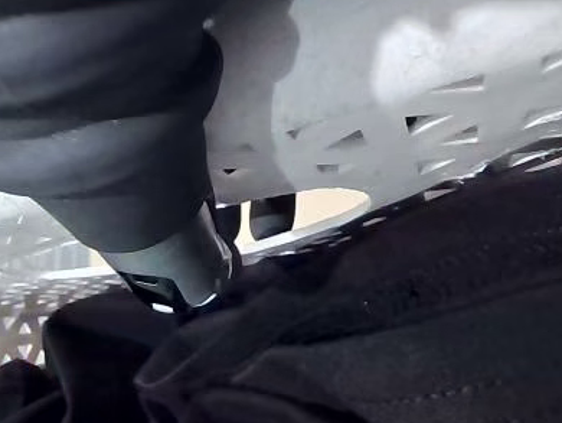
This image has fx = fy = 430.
Give the depth of the laundry basket @ <484, 29> relative to the camera. I need it in m.
=> about 0.07 m
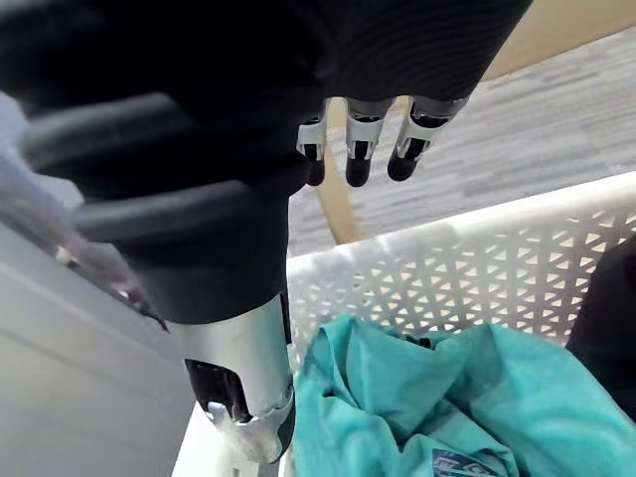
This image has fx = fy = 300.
Give the depth of pixel <564, 26> relative to the camera. I need it in m.
=> about 0.20 m
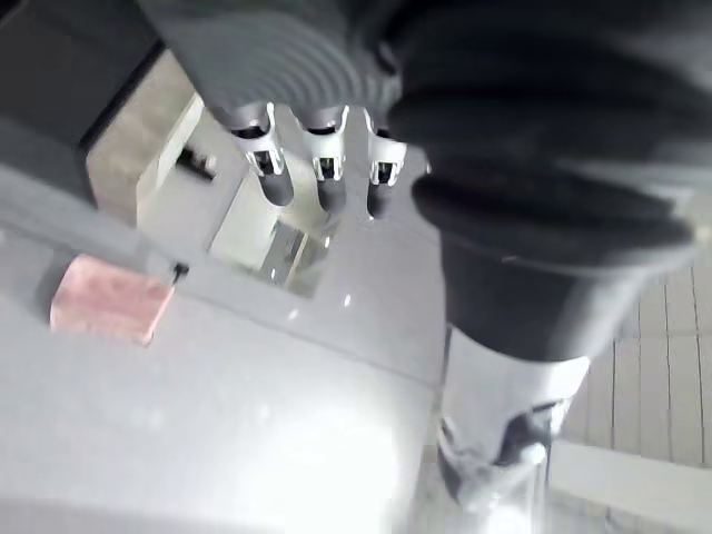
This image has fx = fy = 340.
Give the depth of the pinkish label @ <106, 312> relative to the camera. I need it in m.
=> about 1.20 m
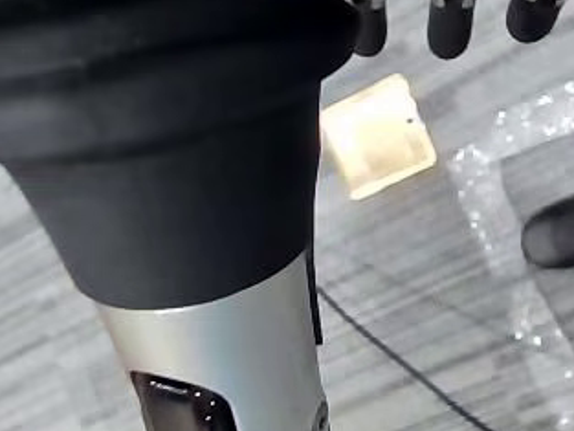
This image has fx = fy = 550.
Give the depth of the brass floor plate @ <378, 136> relative to the camera. I need it in m.
=> about 0.64 m
